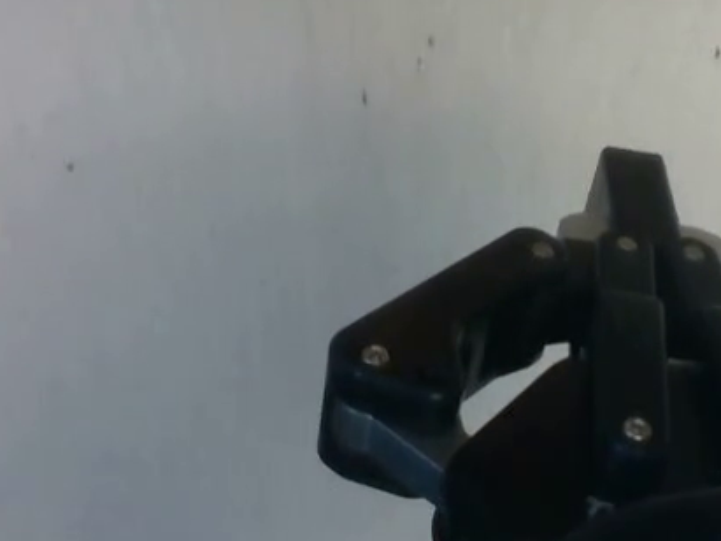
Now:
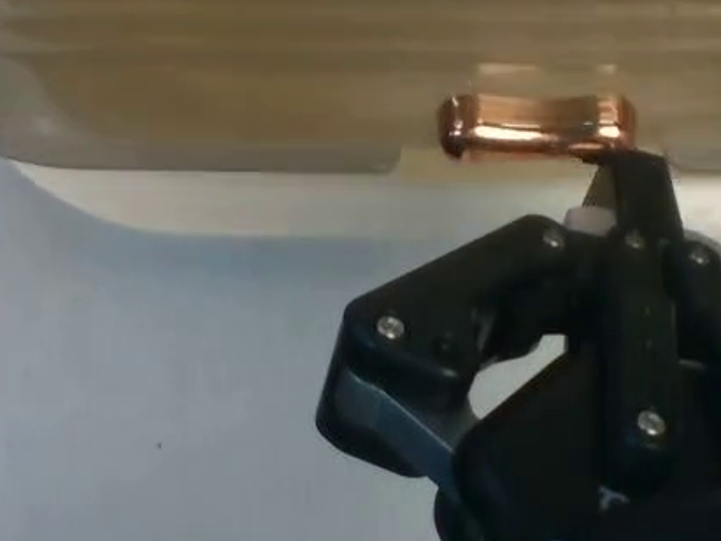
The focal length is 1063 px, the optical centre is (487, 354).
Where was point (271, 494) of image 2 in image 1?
[203, 233]
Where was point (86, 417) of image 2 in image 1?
out of view
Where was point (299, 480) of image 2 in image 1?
[237, 215]
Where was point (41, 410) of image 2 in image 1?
out of view
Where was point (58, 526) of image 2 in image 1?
out of view
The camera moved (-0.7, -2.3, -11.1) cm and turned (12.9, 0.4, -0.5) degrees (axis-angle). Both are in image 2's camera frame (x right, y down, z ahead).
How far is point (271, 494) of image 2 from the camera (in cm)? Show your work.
Same point in image 1: (203, 233)
Lens distortion: small
With the camera's turn undone = (203, 233) rotated by (-12.9, -0.4, 0.5) degrees = (195, 471)
Shift in x = 195 - 271 = -76 px
Pixels from centre = 195 - 487 = -292 px
Depth = (focal length * move right - pixels from centre * move ahead) / shift = (1063 * (-0.7) - (-292) * (-11.1)) / (-76) = (-744.1 - 3241.2) / (-76) = -3985.3 / (-76) = 52.4 cm
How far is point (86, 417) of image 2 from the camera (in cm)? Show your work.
Same point in image 1: out of view, so can't triangulate
Depth ~ 51.5 cm
